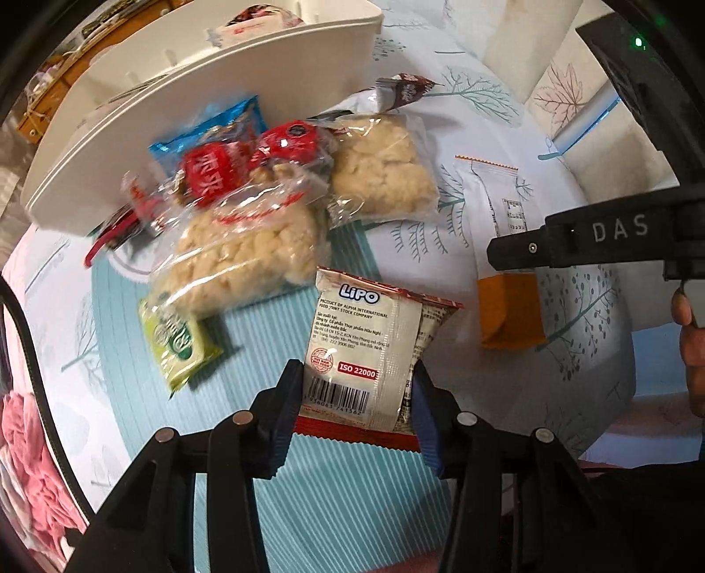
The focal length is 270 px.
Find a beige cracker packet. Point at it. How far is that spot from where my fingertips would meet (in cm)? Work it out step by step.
Where the fingertips would meet: pixel (351, 369), depth: about 13.1 cm
Beige cracker packet: pixel (368, 339), depth: about 10.9 cm
Ahead = object depth - fingertip depth = 10.9 - 13.1 = -2.2 cm
Right of the fingertips: about 0.7 cm
Down from the fingertips: about -1.8 cm
Total distance = sqrt(ahead^2 + right^2 + down^2) = sqrt((-2.2)^2 + 0.7^2 + (-1.8)^2) = 2.9 cm
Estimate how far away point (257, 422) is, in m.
0.074
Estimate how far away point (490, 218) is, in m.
0.159
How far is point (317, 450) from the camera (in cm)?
13.6
